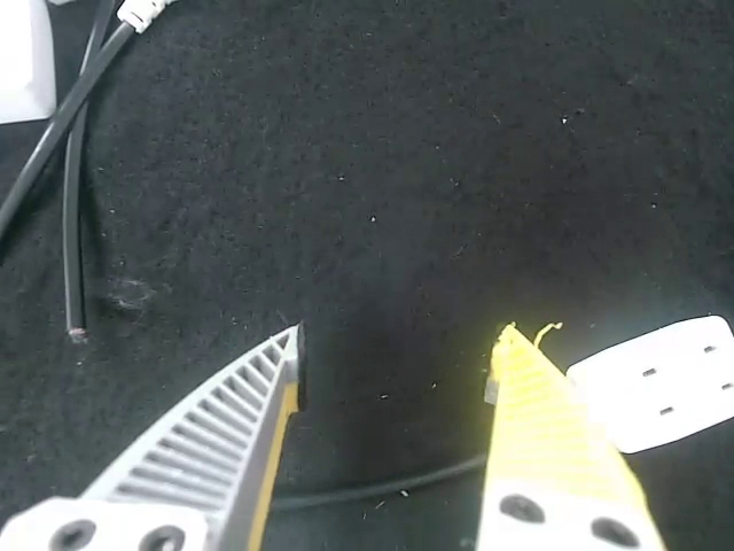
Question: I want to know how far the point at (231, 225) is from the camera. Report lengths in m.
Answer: 0.169

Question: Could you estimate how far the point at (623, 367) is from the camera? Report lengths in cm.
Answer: 15.5

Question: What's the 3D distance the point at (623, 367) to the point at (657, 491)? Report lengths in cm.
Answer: 4.6

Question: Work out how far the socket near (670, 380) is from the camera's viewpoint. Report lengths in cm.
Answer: 15.5

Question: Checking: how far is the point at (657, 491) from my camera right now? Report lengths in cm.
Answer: 16.5

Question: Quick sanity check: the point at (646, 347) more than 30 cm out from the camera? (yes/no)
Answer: No

